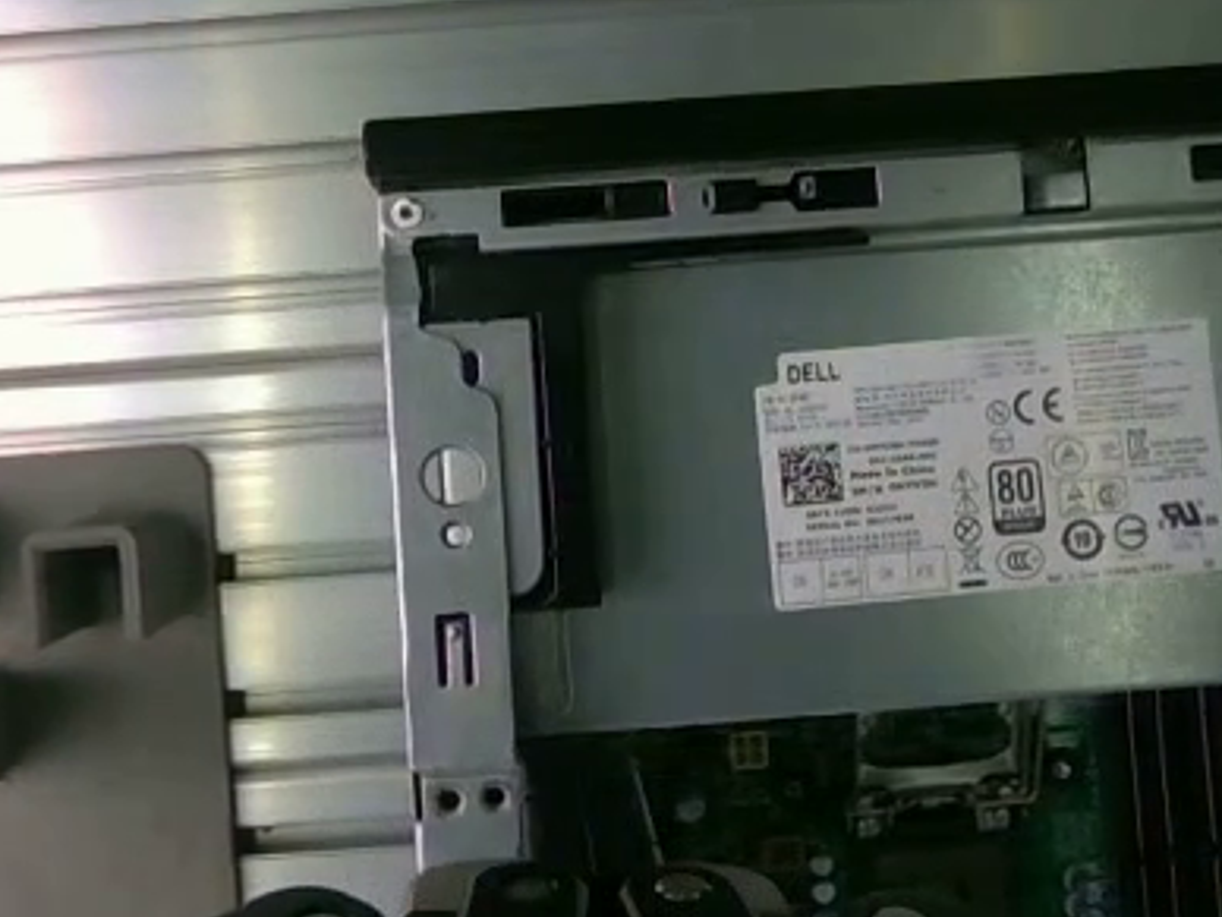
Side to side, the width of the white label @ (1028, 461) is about 41 mm.
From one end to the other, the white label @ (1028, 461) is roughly 77 mm.
